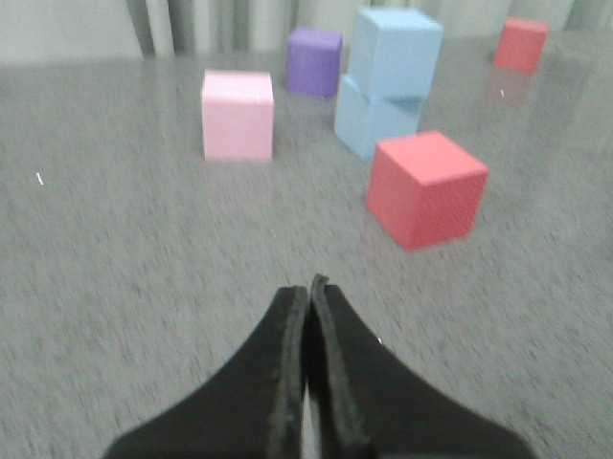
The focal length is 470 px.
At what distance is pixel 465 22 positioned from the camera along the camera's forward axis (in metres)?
0.88

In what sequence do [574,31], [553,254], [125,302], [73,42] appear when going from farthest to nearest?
[574,31]
[73,42]
[553,254]
[125,302]

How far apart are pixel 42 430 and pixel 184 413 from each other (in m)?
0.21

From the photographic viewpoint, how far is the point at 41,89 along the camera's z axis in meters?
0.54

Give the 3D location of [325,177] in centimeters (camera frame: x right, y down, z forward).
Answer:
(1.6, -2.8, 42.8)

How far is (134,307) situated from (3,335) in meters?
0.07

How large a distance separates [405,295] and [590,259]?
15.8cm

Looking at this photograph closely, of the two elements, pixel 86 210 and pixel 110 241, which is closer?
pixel 110 241

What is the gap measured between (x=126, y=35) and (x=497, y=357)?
586mm

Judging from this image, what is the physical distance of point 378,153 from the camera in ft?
1.18

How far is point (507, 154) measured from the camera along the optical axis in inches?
19.43

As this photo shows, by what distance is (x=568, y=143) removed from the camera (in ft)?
1.72

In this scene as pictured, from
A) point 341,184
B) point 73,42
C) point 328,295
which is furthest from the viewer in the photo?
point 73,42

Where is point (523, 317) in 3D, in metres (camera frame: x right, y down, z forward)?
(0.140, 0.071, 0.307)

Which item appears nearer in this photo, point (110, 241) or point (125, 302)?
point (125, 302)

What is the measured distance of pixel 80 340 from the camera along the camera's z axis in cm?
26.9

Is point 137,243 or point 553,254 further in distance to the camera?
point 553,254

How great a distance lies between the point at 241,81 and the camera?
0.44 m

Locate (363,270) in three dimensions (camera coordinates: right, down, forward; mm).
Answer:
(40, 44, 331)

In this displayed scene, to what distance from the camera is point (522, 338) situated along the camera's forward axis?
29.4 centimetres

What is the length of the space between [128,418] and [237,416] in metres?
0.20

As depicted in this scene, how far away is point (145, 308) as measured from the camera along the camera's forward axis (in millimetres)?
290

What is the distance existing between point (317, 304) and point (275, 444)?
5.0 centimetres
